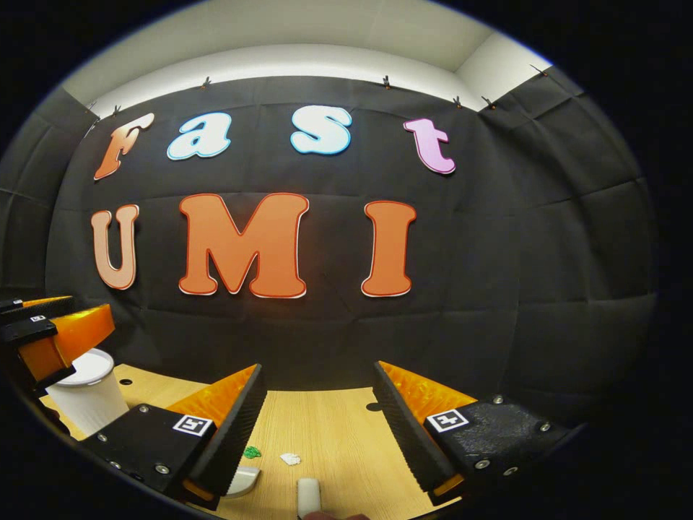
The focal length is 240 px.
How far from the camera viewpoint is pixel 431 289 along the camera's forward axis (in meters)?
0.646

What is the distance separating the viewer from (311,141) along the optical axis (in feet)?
1.912

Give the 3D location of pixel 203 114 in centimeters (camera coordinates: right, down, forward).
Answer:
(-45.7, -57.5, 52.0)

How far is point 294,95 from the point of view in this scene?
0.593 m

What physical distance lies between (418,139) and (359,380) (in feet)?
2.956

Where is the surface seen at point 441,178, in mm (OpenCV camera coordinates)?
(324, -304, 684)

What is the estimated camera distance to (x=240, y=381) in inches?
4.33

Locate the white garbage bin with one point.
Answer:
[84,397]

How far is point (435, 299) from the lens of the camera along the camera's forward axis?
2.128 ft

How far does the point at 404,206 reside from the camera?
63.4cm

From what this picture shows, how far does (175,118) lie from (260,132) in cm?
37.5

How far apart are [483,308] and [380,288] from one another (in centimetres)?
37.2

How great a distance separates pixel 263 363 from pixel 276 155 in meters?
0.656

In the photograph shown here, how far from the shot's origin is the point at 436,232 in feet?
2.174

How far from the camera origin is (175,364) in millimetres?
489

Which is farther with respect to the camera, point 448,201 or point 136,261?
point 448,201
